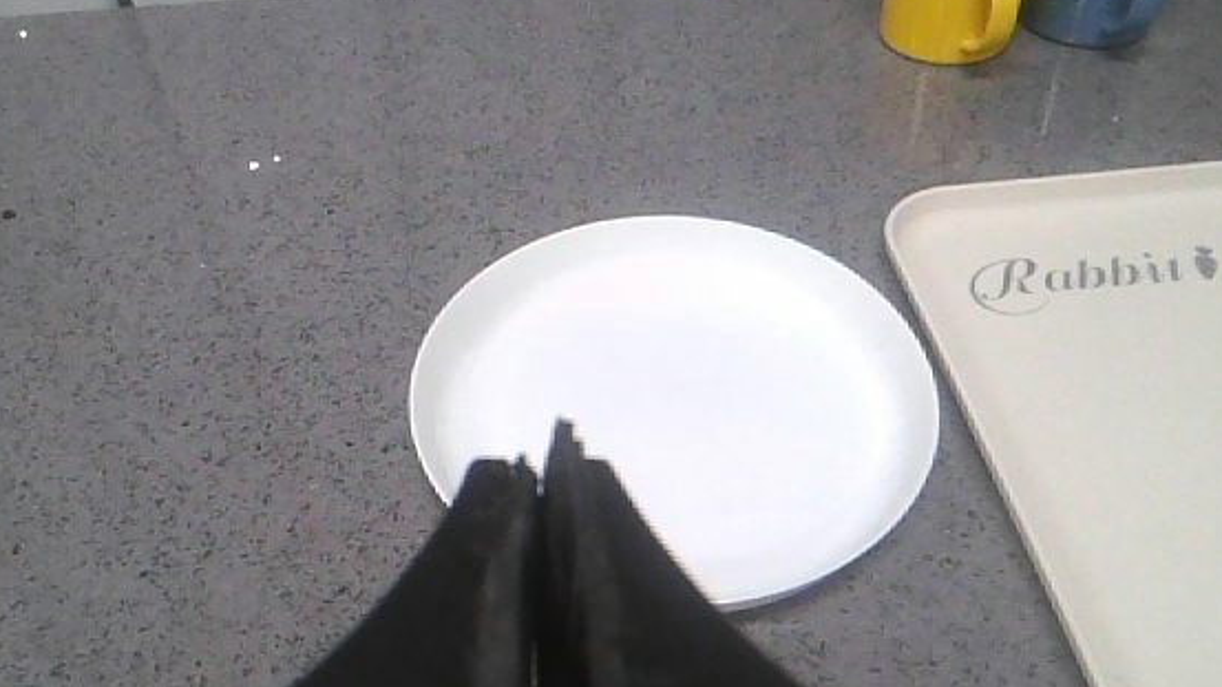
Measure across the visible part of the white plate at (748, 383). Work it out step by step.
Real span ≈ 18.4 cm
Opposite edges: (446, 304), (921, 485)
Apparent span = √((921 − 446)² + (485 − 304)²) = 508 px
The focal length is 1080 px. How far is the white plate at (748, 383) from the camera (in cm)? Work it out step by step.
Depth = focal length × real span ÷ apparent span = 1080 × 18.4 ÷ 508 = 39.1 cm
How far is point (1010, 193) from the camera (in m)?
0.47
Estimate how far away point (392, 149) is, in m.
0.54
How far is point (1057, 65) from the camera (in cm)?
55.9
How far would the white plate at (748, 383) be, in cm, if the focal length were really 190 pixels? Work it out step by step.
Depth = focal length × real span ÷ apparent span = 190 × 18.4 ÷ 508 = 6.9 cm
